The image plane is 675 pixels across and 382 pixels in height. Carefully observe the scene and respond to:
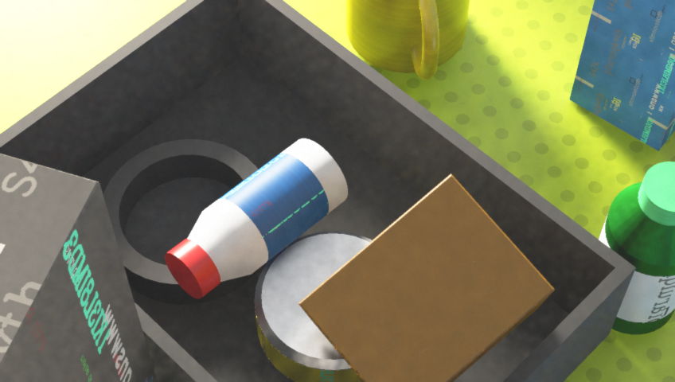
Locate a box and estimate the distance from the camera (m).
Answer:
(427, 293), 0.567 m

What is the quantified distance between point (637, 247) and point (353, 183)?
0.615 feet

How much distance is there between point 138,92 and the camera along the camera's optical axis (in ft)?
2.44

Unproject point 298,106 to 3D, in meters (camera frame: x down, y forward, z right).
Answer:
(-0.053, 0.783, -0.024)

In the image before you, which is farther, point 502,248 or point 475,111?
point 475,111

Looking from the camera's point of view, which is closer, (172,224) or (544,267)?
(544,267)

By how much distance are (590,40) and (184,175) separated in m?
0.26

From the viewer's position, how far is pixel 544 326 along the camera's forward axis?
0.70 m

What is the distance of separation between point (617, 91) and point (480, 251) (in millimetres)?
228

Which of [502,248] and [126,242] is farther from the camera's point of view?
[126,242]

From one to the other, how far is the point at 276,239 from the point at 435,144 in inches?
4.13

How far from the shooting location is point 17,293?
473 mm

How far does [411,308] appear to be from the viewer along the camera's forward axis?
0.57 meters

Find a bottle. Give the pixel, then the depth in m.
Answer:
(259, 218), 0.661 m

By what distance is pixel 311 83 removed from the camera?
2.495ft

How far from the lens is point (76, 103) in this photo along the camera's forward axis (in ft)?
2.31

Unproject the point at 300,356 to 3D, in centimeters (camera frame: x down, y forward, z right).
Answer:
(8.7, 65.2, -1.9)

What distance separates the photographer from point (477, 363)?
0.69 m

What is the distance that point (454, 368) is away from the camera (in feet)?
1.84
